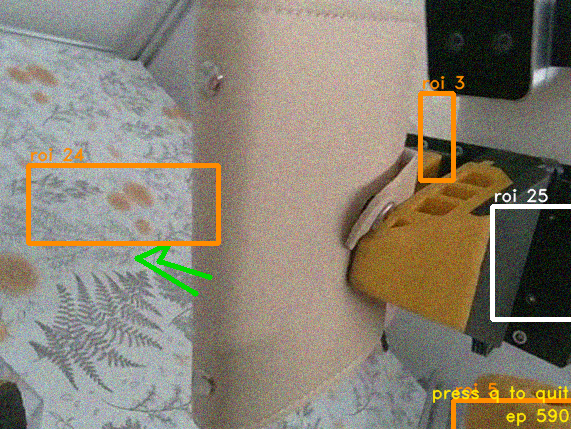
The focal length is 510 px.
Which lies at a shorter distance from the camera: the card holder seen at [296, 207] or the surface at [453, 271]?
the card holder seen at [296, 207]

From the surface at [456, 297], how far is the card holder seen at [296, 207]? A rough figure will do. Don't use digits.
two inches

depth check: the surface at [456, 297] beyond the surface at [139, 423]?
no

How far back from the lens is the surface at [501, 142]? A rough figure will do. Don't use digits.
eight inches

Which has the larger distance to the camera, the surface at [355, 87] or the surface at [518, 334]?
the surface at [518, 334]

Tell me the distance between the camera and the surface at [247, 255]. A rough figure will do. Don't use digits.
four inches

